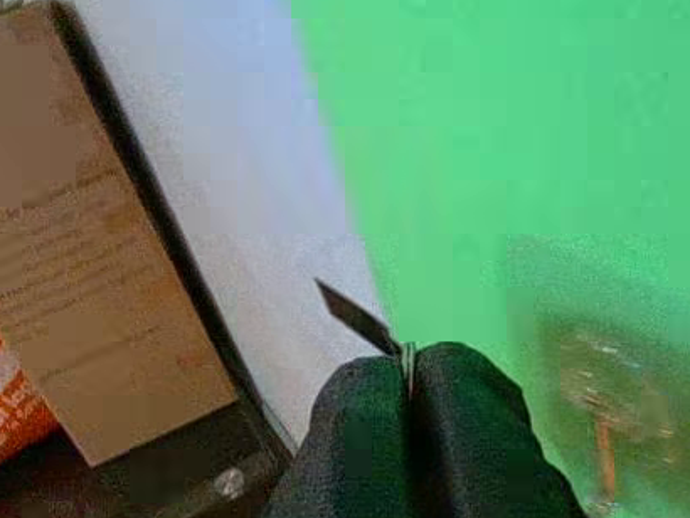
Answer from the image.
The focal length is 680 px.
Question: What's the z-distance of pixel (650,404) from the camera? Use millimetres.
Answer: 109 mm

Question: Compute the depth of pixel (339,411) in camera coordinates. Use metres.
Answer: 0.07 m

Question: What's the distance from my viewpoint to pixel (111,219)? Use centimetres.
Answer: 58 cm

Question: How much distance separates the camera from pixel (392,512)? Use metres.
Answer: 0.06 m

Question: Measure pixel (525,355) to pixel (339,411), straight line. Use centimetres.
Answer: 7 cm

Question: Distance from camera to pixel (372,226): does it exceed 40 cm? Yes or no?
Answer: no

